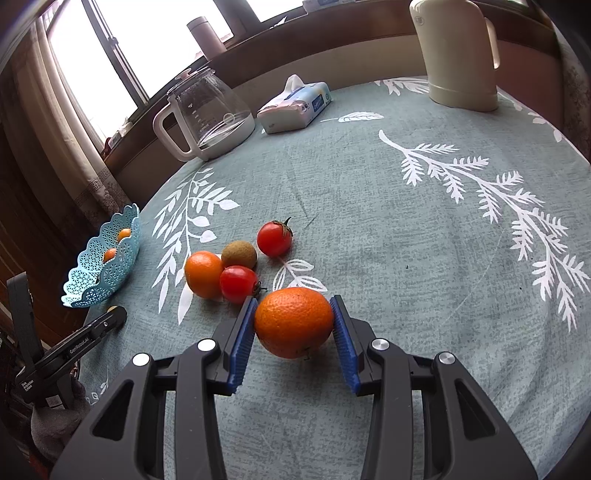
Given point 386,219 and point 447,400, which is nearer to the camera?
point 447,400

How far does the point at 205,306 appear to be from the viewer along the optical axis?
0.181 meters

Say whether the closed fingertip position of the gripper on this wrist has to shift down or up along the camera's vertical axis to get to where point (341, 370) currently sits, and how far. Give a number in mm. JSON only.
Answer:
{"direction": "down", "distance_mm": 33}

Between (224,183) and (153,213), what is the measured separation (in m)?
0.184

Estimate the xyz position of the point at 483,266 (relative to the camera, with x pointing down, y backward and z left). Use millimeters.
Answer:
(14, -104, -117)

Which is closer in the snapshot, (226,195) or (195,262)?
(195,262)

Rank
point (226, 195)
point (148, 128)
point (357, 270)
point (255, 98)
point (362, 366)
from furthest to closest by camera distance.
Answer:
point (148, 128), point (255, 98), point (226, 195), point (357, 270), point (362, 366)

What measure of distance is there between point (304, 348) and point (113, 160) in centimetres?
117.9

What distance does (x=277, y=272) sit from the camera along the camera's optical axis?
6.83 inches

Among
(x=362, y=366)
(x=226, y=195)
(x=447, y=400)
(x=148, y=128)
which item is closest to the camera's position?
(x=447, y=400)

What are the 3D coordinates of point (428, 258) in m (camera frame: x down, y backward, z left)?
(0.009, -0.127, -0.086)

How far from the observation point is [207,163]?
43.4 cm

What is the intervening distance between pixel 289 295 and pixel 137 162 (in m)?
1.017

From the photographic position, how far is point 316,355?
0.121 meters

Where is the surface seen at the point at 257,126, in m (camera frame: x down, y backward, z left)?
(-0.272, -0.472, 0.084)

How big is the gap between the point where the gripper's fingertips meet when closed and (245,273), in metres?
0.047

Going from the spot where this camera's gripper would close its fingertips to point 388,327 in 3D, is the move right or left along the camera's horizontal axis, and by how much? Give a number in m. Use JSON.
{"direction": "right", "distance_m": 0.052}

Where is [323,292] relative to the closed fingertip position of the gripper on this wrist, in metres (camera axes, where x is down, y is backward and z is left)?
(-0.004, -0.017, -0.018)

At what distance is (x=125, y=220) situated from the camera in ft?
1.138

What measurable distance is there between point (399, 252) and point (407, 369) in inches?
3.61

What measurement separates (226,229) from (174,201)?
0.648ft

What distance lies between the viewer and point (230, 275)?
0.156m

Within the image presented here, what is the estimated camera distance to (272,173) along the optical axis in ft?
0.894

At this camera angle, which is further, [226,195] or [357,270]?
[226,195]

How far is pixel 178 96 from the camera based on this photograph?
347 mm

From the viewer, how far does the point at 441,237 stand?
0.427 feet

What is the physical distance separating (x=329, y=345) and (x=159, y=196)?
0.461 metres
